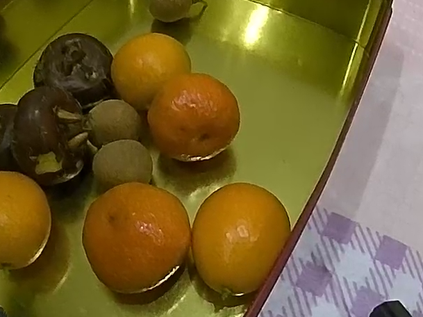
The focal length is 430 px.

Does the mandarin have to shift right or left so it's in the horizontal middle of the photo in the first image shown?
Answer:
right
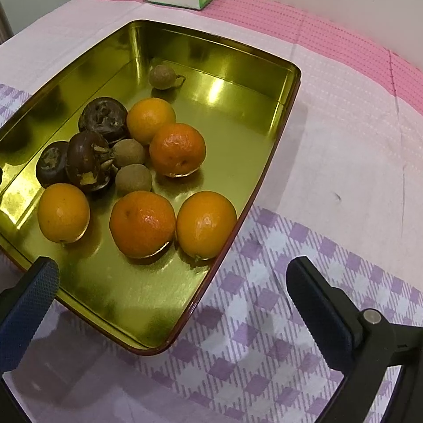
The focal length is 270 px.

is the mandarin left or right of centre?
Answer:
left
